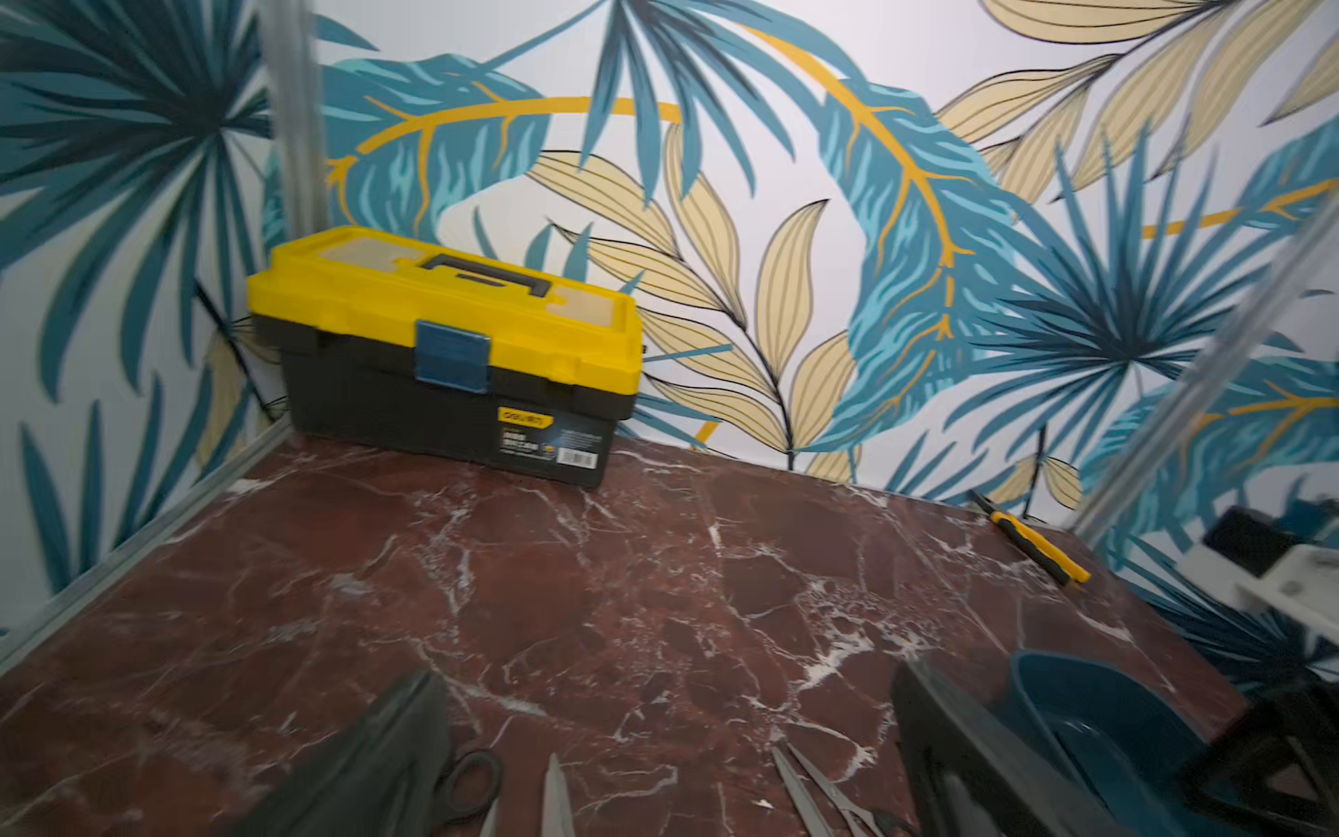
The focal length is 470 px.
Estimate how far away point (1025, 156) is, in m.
0.56
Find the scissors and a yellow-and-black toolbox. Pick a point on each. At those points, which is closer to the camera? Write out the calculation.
Scissors: at (858, 812), depth: about 33.1 cm
Yellow-and-black toolbox: at (448, 353), depth: about 43.9 cm
Comparison: 33.1 < 43.9
Closer: scissors
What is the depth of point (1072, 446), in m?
0.75
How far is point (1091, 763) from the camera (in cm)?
42.1
